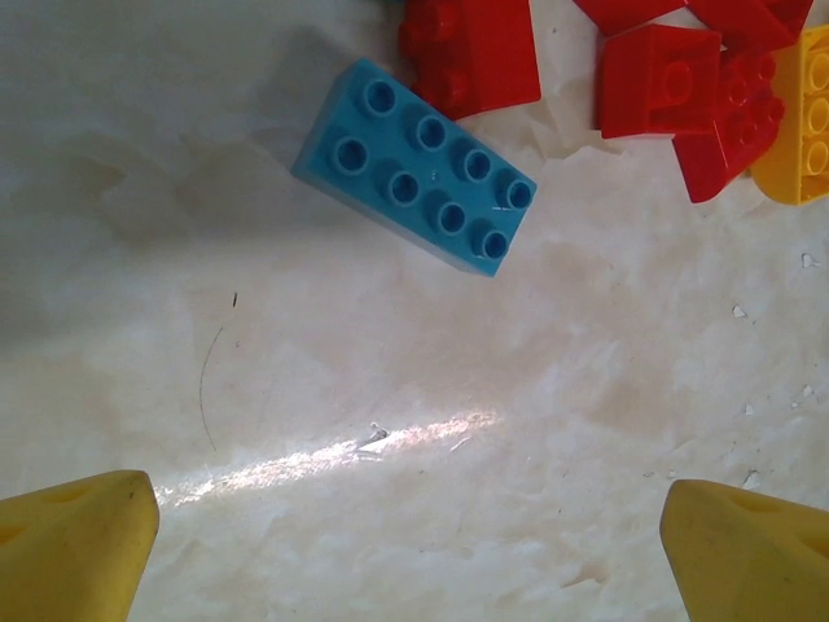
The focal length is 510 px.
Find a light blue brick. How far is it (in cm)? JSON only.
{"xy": [415, 169], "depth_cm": 13.6}
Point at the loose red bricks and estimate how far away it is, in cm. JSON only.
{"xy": [473, 52], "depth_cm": 12.4}
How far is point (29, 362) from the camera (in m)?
0.125
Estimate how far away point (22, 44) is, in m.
0.113
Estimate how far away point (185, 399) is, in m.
0.142
